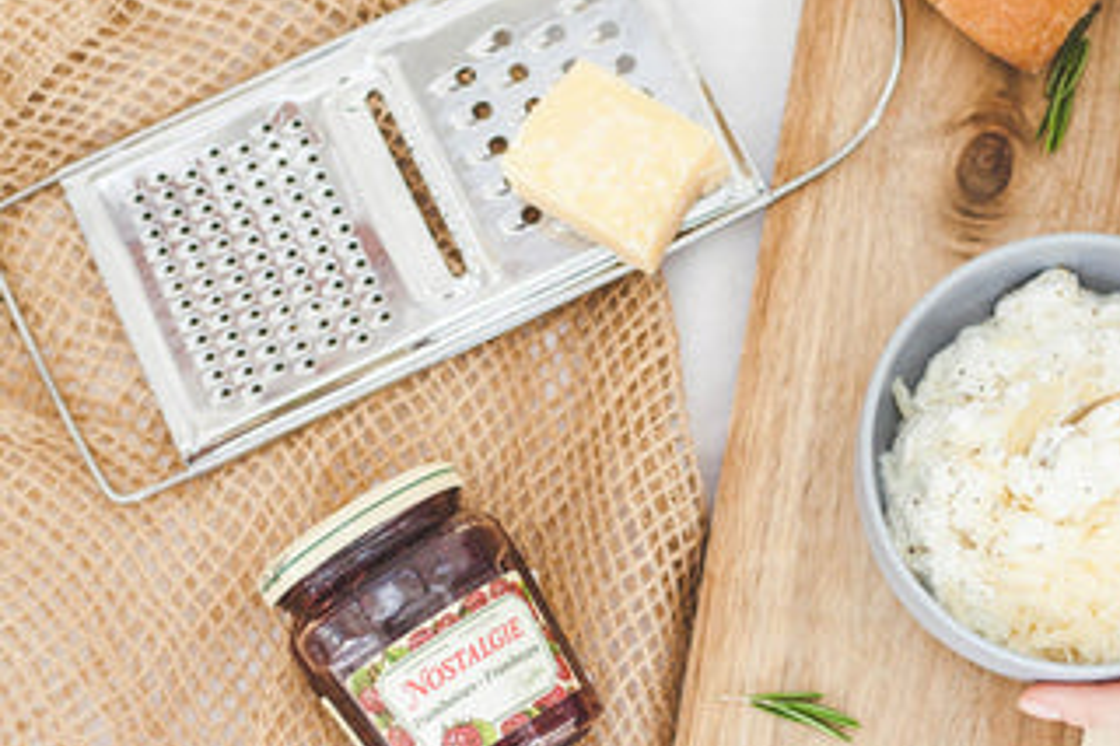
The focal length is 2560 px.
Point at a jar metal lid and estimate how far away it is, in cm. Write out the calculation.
Position in the image: (355, 523)
Endpoints: (257, 586), (449, 464)
Size in pixels = √((449 − 257)² + (586 − 464)²) = 227 px
True size ≈ 6.6 cm
Depth = focal length × true size / size in pixels = 2560 × 6.6 / 227 = 74.4 cm
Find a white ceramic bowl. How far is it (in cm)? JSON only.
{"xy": [974, 306], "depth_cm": 76.0}
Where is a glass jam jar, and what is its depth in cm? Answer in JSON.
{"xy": [432, 642], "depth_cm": 73.5}
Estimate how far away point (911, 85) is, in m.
0.794
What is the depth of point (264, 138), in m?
0.783
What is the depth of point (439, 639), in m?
0.736
